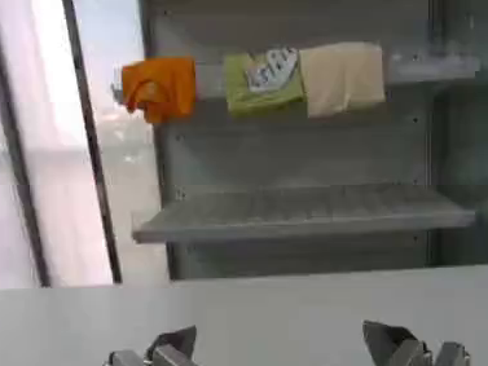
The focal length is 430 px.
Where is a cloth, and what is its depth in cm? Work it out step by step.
Position in the image: (341, 65)
Edges: (304, 84), (382, 71)
Size in the image = √((382 - 304)² + (84 - 71)²) = 79 px
Actual size ≈ 18.5 cm
Depth = focal length × actual size / size in the image = 430 × 18.5 / 79 = 100.7 cm
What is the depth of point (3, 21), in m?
1.613
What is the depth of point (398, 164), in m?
1.417
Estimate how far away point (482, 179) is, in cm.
106.2
